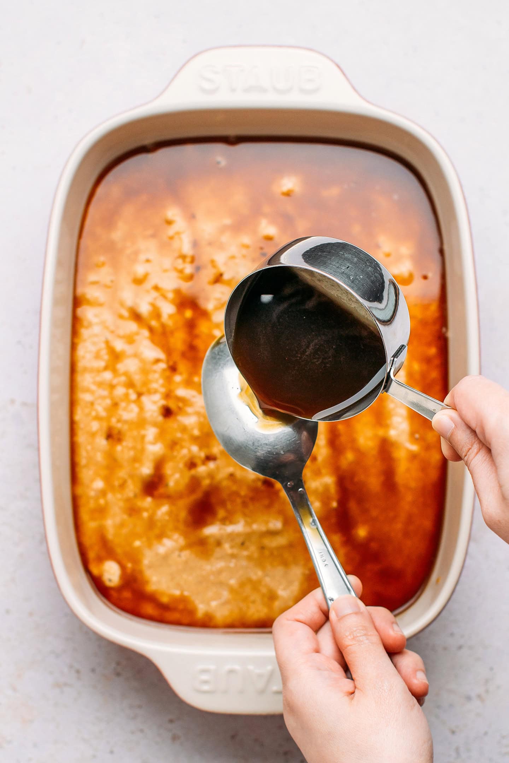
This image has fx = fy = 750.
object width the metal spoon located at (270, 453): 4.2 centimetres
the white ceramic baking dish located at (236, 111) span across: 21.9 centimetres
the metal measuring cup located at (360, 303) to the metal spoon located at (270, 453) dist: 9.8 centimetres
